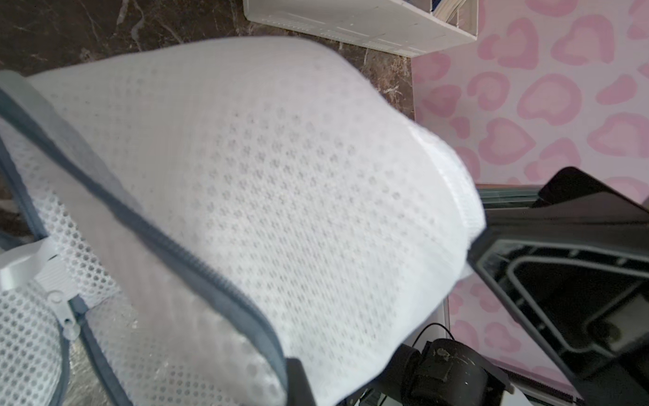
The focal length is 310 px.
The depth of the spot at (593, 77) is 0.486 m.
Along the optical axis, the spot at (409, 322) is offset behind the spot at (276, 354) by 0.051 m.
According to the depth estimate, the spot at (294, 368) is 0.081 m from the camera.
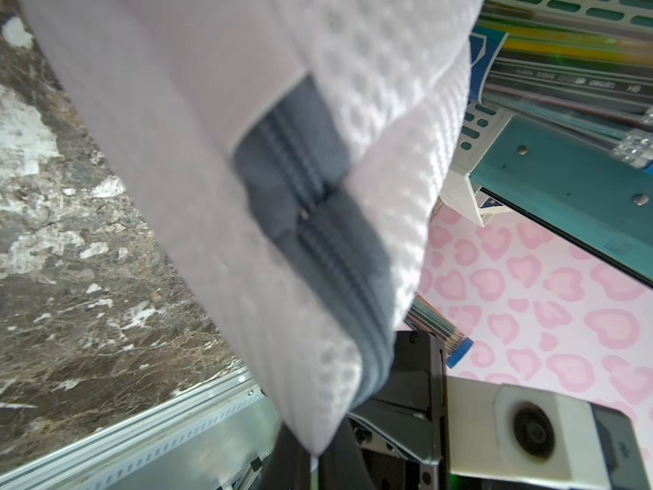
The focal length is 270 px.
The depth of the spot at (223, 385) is 0.382 m.
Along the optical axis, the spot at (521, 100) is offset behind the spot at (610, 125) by 0.030 m.
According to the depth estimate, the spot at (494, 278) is 0.643 m from the camera.
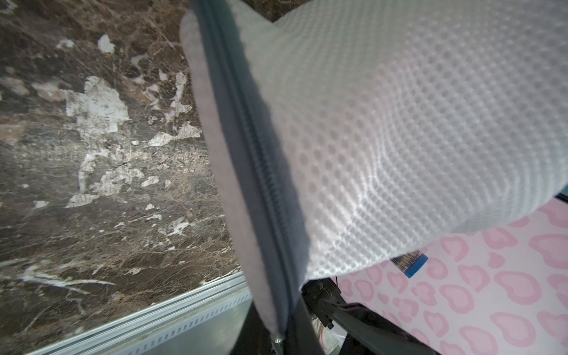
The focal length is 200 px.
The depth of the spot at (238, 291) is 0.439 m.
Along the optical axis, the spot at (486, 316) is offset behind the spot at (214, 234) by 0.218 m.
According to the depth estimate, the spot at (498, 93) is 0.086 m from the camera.
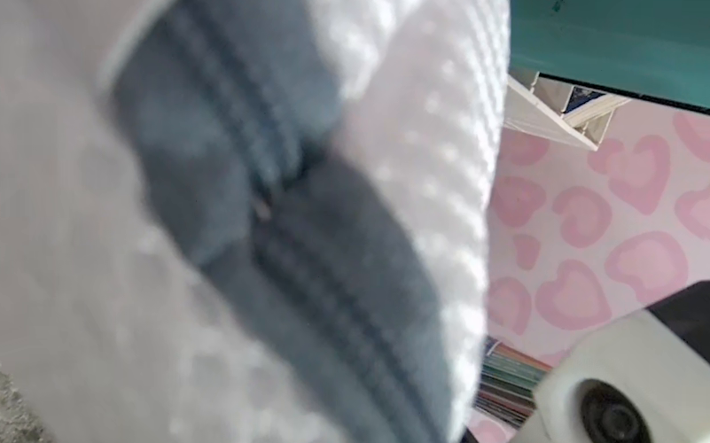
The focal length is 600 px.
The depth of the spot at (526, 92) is 0.332 m.
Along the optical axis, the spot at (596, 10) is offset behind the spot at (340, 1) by 0.192 m.
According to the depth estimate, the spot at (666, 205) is 0.624 m from the camera.
